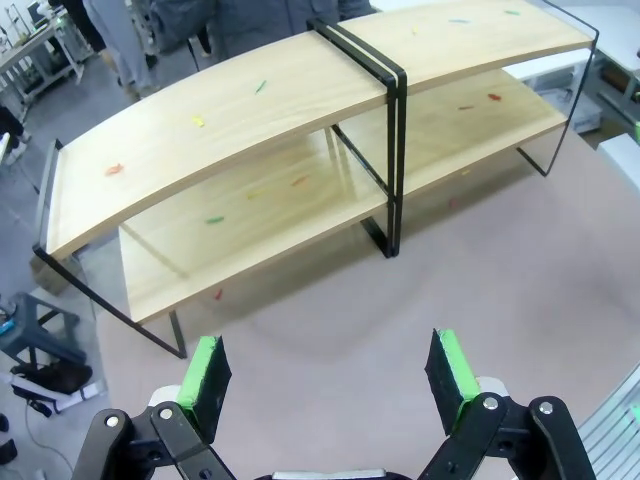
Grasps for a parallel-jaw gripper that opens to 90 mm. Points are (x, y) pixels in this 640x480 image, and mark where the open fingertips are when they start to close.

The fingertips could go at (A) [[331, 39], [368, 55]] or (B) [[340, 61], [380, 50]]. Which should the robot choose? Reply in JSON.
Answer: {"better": "B", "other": "too_narrow"}

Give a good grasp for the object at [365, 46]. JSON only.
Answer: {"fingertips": [[339, 63], [385, 53]]}

